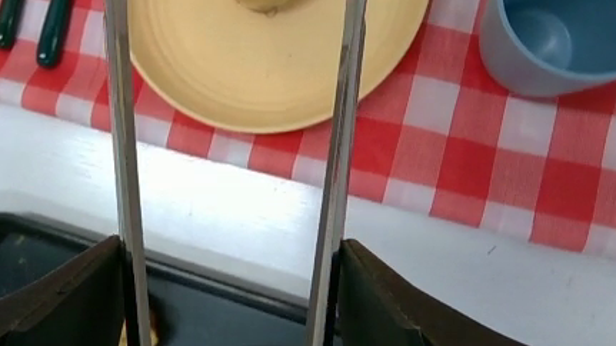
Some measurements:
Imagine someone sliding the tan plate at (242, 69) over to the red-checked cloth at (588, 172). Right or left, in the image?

right

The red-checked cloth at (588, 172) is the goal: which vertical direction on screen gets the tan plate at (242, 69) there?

down

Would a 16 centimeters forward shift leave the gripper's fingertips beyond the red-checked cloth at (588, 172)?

yes

